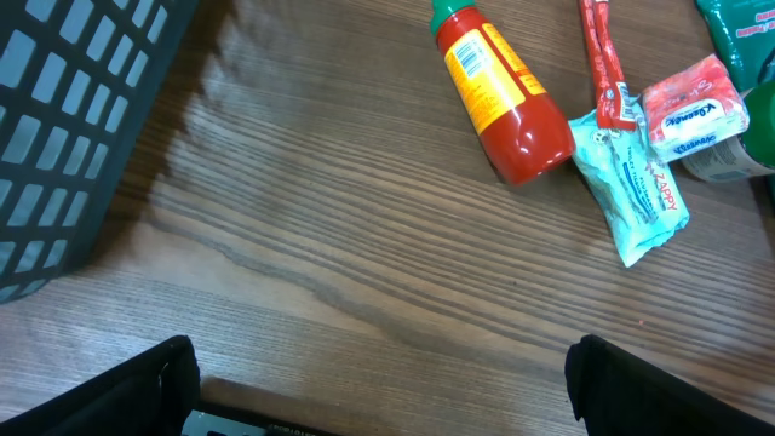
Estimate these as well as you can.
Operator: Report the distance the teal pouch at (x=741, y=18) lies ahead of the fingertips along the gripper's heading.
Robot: roughly 31 centimeters
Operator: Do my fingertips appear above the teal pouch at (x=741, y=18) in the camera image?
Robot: no
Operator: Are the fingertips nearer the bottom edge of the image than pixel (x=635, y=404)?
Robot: no
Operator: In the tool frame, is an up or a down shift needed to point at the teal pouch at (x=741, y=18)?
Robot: up
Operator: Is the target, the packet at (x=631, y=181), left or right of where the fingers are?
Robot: right
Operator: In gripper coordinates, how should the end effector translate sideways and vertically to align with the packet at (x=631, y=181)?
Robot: right: 20 centimeters / down: 4 centimeters
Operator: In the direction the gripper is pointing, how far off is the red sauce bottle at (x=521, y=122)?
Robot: roughly 21 centimeters
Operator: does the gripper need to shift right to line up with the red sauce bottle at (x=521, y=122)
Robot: yes
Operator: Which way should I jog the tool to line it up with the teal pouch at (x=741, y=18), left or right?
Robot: right
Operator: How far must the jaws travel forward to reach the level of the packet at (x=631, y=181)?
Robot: roughly 22 centimeters
